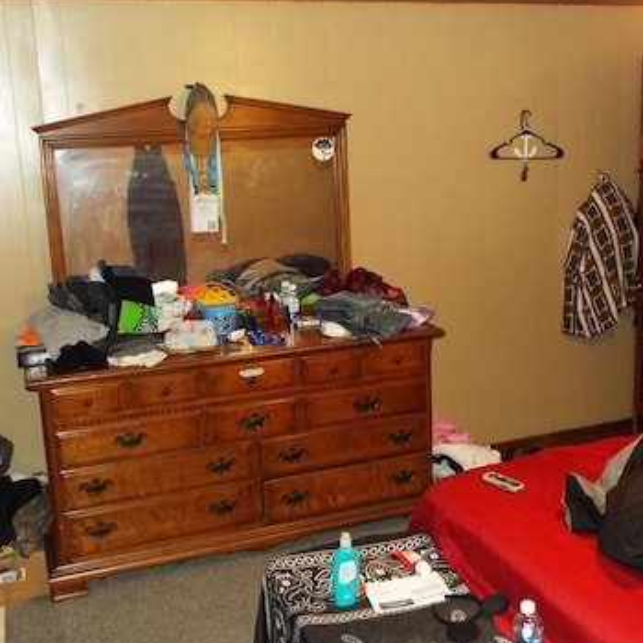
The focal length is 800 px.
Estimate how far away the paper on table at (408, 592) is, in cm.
207.0
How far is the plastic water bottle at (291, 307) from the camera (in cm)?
358.2
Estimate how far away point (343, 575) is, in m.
2.047
